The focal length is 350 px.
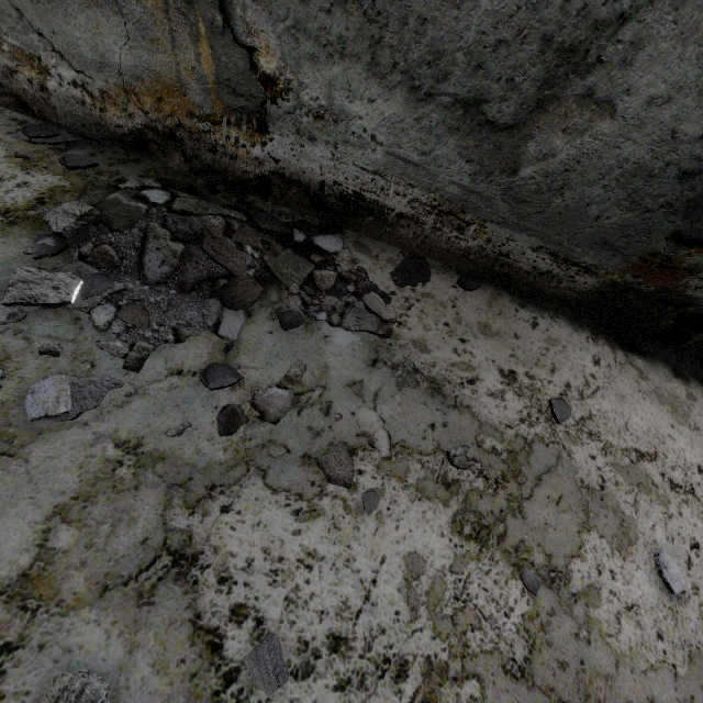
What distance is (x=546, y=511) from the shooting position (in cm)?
188

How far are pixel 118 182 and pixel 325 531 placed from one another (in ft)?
7.97

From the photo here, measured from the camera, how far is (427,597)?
5.01 ft

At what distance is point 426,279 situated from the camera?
8.63 ft

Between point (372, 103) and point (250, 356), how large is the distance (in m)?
1.58

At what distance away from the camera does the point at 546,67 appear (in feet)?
5.66

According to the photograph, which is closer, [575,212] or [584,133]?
[584,133]

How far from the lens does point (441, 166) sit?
86.4 inches

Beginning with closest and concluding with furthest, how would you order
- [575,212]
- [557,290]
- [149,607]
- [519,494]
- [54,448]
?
[149,607]
[54,448]
[519,494]
[575,212]
[557,290]

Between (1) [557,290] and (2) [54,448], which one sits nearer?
(2) [54,448]

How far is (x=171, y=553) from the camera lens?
4.53ft

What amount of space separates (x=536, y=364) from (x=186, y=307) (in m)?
2.29

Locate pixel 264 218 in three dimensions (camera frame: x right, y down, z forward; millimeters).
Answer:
(-559, -855, 2252)

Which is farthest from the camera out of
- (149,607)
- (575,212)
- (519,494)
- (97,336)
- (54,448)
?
(575,212)

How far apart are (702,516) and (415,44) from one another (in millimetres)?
3132

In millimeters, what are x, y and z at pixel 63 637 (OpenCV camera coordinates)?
(-972, 964, 1185)

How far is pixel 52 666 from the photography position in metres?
1.14

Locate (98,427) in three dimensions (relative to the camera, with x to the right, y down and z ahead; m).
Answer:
(-1.11, 0.34, 1.54)

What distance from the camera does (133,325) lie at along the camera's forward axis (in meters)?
1.82

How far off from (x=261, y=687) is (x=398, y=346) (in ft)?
5.49

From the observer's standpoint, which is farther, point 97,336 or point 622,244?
point 622,244

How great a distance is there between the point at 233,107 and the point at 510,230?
1960 mm

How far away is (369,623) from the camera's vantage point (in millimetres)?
1424
